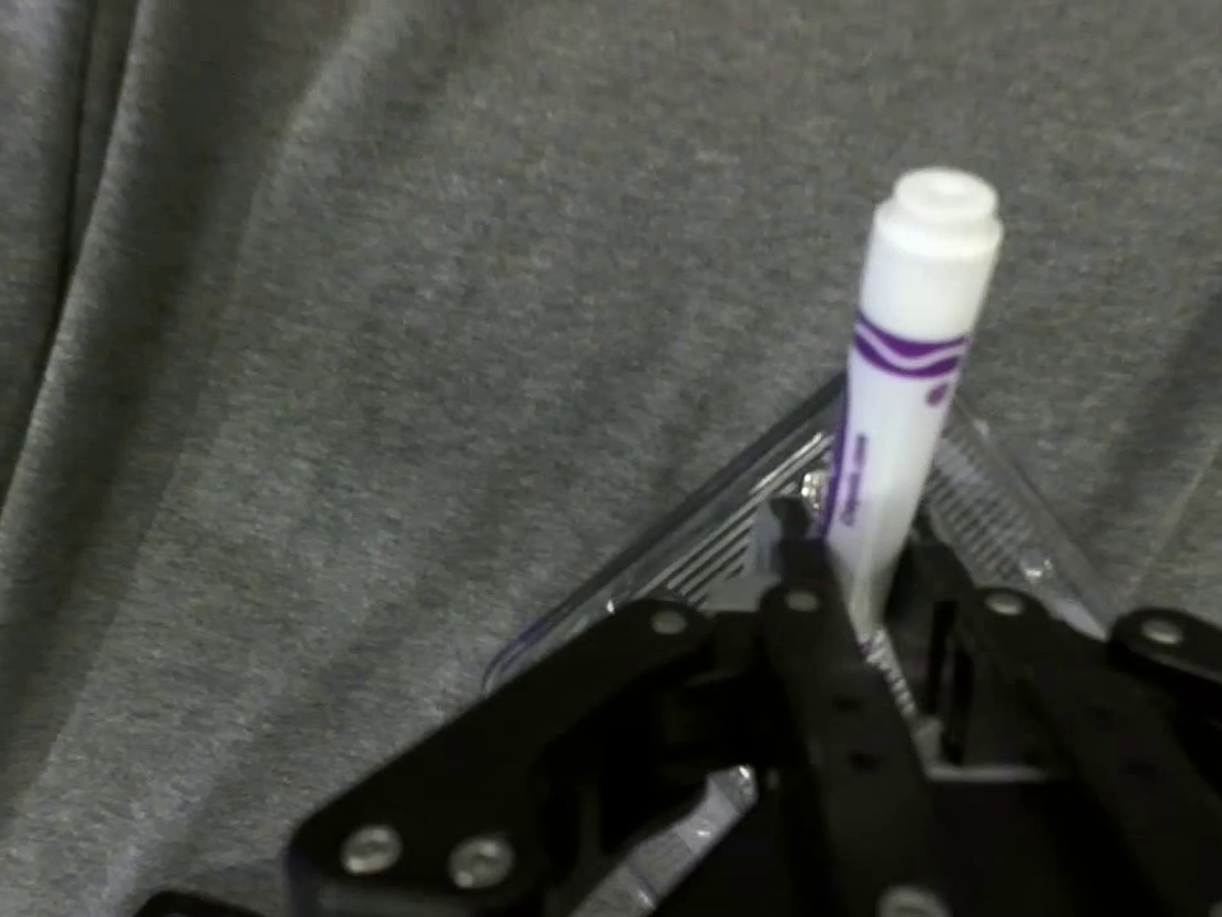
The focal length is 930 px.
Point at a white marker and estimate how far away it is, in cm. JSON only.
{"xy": [934, 237], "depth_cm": 10.8}
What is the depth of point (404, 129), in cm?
23.5
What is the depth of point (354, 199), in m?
0.236
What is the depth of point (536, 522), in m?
0.244
